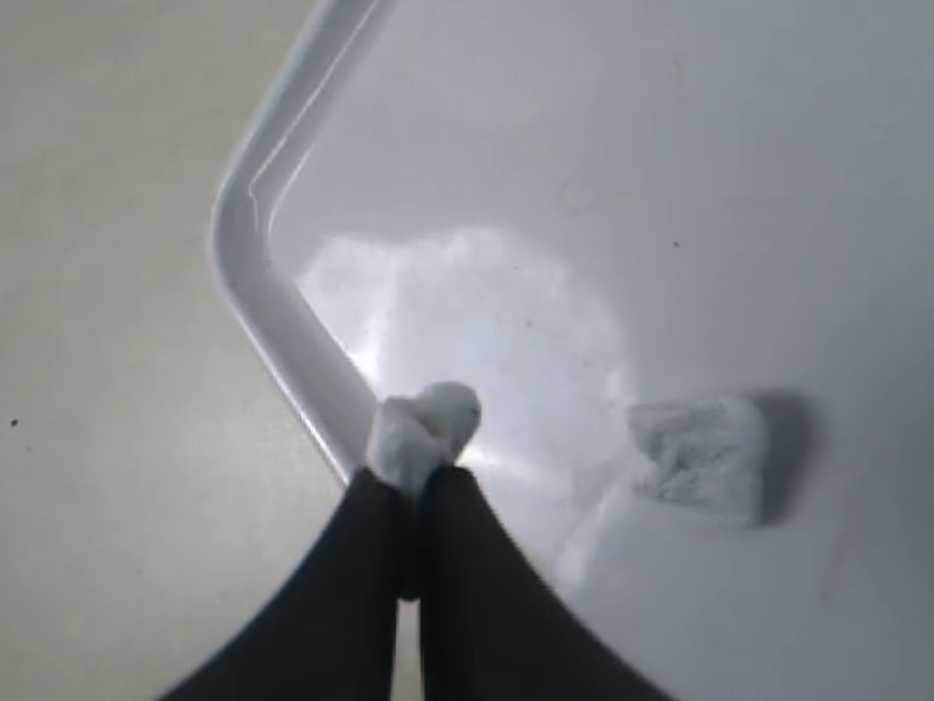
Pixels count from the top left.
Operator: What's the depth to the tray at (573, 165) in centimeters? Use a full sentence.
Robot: From the lens, the tray is about 20.1 cm away.
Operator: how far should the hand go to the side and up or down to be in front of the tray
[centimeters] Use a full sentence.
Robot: To line the gripper up with the tray, it should move 3.8 cm right and 3.1 cm up.
